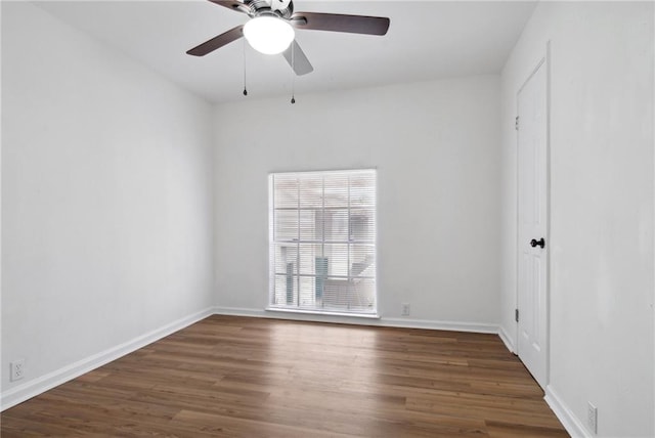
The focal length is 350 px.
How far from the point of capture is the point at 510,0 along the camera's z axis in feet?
8.17

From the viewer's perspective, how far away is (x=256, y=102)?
4.52 metres

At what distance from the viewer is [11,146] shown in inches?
92.8

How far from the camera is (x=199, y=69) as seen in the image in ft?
11.8

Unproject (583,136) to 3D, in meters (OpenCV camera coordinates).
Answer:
(1.34, -0.43, 1.85)

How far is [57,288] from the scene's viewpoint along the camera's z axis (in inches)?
105

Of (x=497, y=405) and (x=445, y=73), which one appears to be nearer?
(x=497, y=405)

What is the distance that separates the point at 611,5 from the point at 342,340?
3159mm

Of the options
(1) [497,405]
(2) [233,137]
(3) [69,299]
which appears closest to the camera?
(1) [497,405]

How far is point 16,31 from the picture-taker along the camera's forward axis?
2.40 metres

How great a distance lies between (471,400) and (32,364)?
303cm

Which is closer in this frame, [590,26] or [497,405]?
[590,26]

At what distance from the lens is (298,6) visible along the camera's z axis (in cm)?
252

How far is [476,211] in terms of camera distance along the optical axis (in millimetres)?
3840

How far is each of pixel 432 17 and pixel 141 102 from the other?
2780mm

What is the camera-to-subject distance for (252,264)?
14.9 ft

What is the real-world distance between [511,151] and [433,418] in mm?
2428

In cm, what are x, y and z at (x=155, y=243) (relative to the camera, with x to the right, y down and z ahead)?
(-179, 25, 367)

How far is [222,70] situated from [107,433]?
3.21 metres

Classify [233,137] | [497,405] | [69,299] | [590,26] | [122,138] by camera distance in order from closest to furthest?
[590,26] < [497,405] < [69,299] < [122,138] < [233,137]

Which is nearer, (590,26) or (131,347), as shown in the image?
(590,26)

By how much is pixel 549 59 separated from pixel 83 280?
3816 millimetres

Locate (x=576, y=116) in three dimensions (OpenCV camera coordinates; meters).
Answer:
(1.37, -0.56, 1.94)
